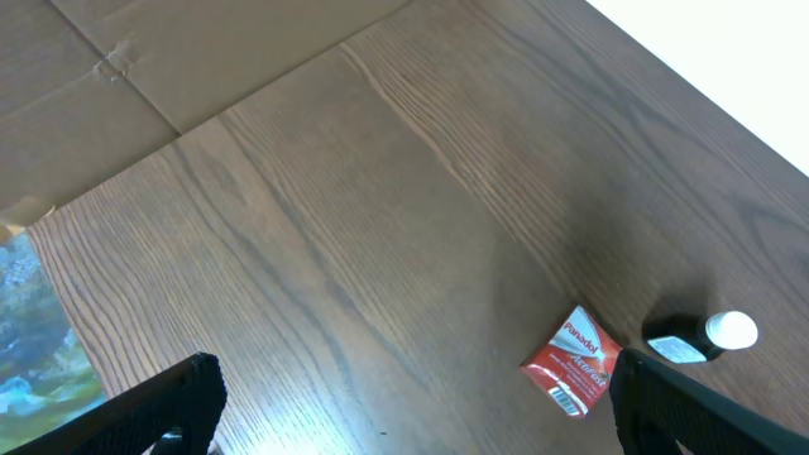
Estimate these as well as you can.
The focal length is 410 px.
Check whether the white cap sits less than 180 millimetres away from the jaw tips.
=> No
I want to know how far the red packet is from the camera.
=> About 397 millimetres from the camera.
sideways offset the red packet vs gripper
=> Estimate: 160 millimetres to the right.
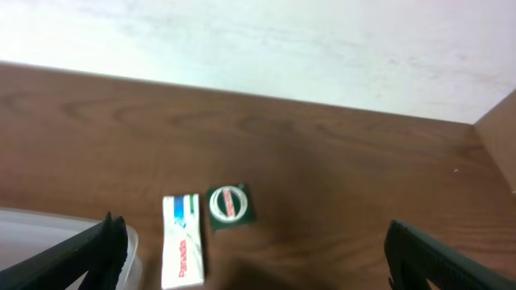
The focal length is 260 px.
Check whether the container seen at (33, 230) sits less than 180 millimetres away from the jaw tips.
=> No
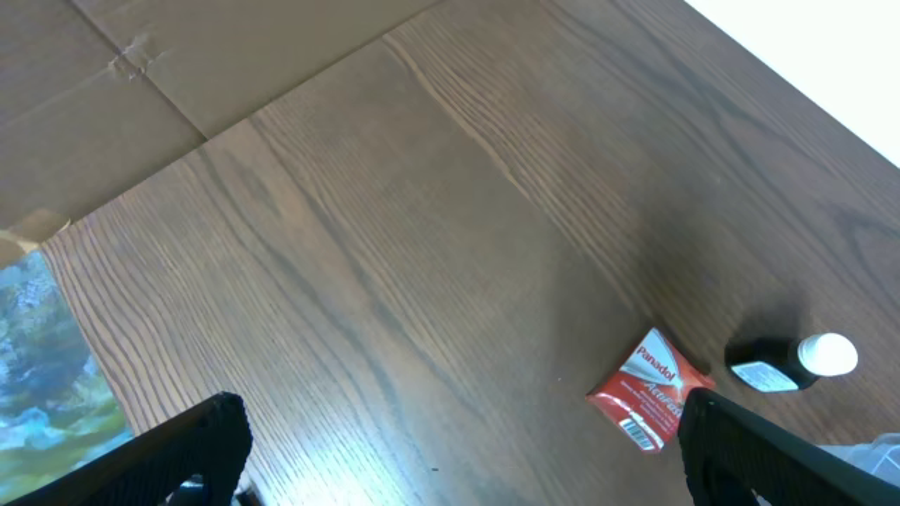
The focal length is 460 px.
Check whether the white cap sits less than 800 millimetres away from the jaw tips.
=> Yes
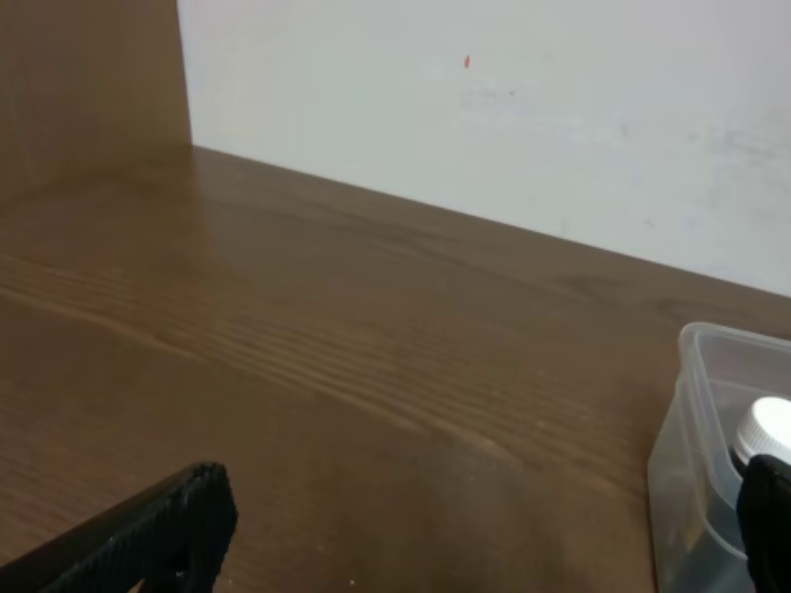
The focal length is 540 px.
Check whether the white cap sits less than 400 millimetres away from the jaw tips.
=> Yes
